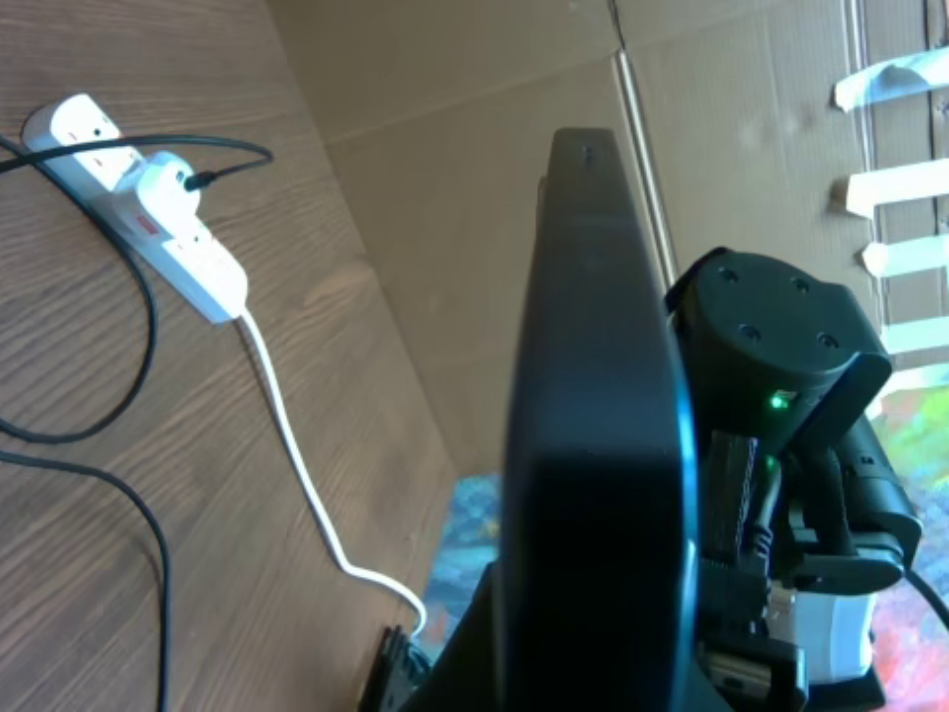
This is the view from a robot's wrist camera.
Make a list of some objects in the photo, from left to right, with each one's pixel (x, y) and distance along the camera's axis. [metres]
- white plug adapter: [147, 202]; 0.464 m
- cardboard sheet: [437, 121]; 0.913 m
- black cable: [821, 471]; 0.251 m

